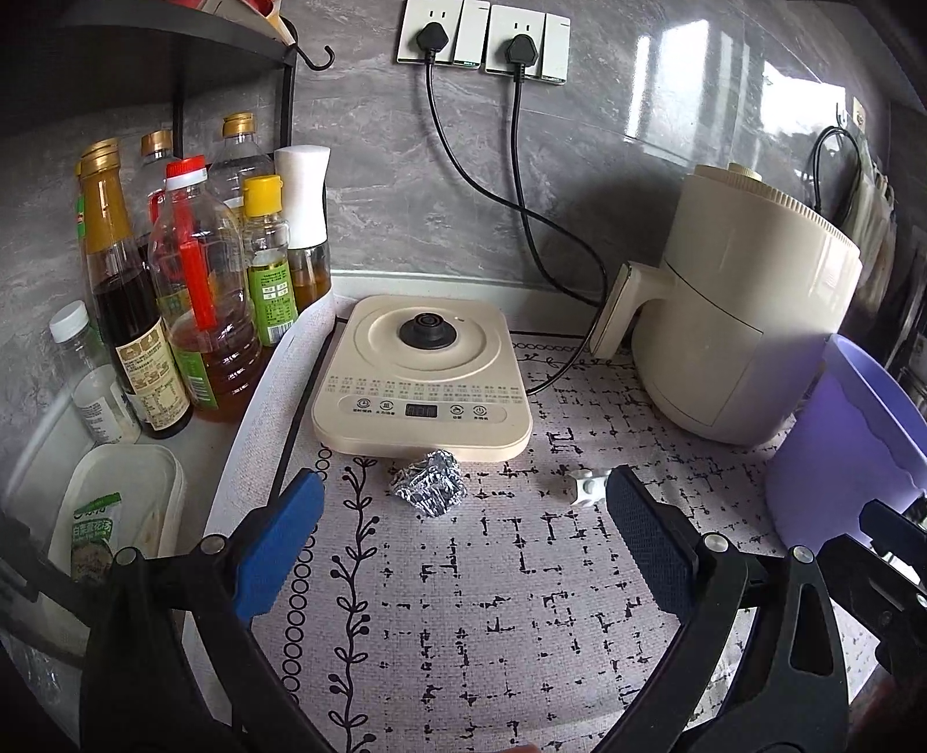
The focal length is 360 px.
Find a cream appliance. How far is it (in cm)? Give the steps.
Pixel: (420, 375)
Edge pixels: (326, 372), (522, 384)
Apparent size = sqrt((522 - 326)**2 + (384 - 372)**2) = 196 px
Actual size ~ 17.0 cm
Distance from the camera = focal length * actual size / apparent size = 360 * 17.0 / 196 = 31.2 cm
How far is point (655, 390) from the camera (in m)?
0.331
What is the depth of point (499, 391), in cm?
29.6
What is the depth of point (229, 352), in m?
0.238
